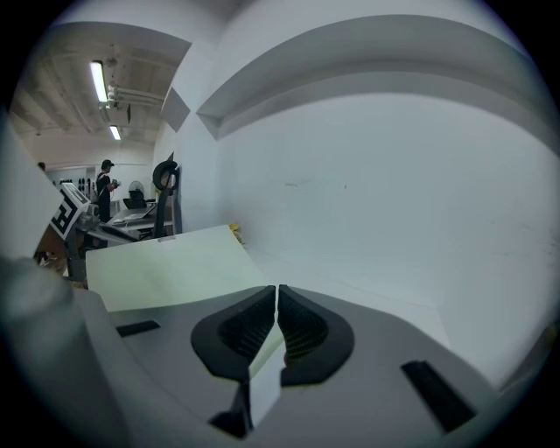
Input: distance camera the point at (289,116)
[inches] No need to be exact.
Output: 16
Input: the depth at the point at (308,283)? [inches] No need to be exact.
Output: 16
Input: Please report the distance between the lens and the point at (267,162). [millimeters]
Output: 498
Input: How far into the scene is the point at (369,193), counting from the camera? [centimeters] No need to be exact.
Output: 31
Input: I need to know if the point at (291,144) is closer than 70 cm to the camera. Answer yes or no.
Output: yes
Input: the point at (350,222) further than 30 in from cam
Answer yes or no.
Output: no
